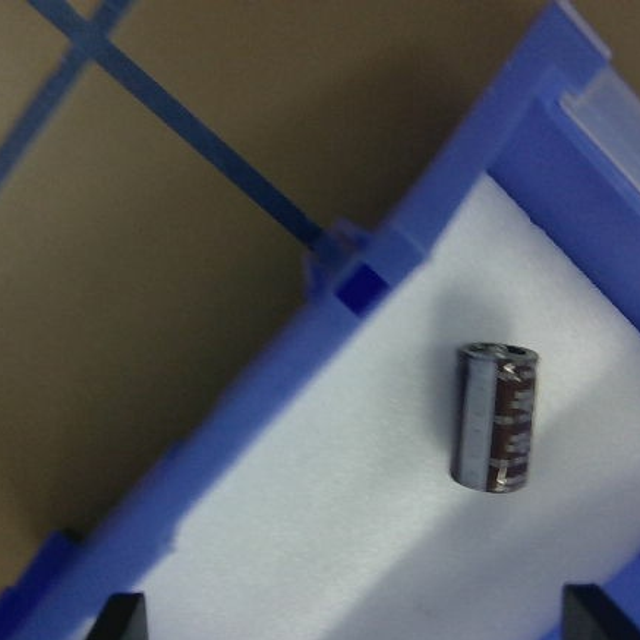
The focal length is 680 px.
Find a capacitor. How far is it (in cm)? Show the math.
Position in the image: (498, 372)
Edge pixels: (486, 492), (499, 343)
Size in the image = √((499 - 486)² + (492 - 343)²) = 150 px
True size ≈ 6.4 cm
Distance = focal length · true size / size in the image = 680 · 6.4 / 150 = 29.0 cm
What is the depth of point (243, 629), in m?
0.32
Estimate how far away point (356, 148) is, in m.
0.27
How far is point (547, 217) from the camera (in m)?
0.27
